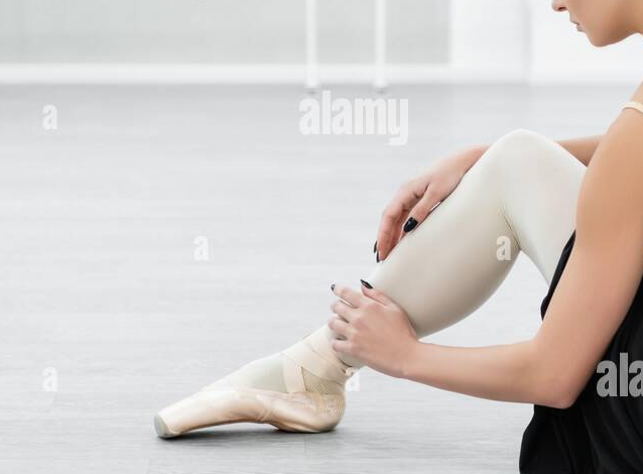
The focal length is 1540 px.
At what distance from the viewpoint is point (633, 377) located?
1.24m

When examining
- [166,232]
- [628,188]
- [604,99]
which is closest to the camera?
[628,188]

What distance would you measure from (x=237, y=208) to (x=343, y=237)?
0.34 meters

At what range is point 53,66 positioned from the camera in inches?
201

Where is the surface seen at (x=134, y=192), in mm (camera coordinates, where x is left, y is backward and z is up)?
(366, -3027, 88)

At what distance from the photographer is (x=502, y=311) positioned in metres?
2.13

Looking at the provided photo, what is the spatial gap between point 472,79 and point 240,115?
118 cm

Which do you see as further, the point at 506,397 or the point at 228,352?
the point at 228,352

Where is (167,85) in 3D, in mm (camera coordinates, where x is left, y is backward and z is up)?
(502, -5025, 496)

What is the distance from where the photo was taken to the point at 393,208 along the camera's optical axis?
1.47 meters

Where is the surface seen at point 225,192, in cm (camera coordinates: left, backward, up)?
(19, -302, 9)

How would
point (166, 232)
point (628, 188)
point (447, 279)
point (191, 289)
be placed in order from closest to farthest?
point (628, 188)
point (447, 279)
point (191, 289)
point (166, 232)

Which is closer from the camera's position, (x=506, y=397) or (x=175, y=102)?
(x=506, y=397)

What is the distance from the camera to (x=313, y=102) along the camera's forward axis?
450 cm

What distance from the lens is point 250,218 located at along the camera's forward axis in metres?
2.74

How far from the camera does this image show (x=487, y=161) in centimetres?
139

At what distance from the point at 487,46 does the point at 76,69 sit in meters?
1.37

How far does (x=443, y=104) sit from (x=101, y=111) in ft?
3.18

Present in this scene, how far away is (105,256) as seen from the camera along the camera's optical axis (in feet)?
8.04

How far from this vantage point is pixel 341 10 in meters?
5.10

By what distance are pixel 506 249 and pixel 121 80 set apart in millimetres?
3817

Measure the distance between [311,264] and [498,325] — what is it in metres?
0.42

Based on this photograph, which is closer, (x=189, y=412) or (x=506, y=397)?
(x=506, y=397)
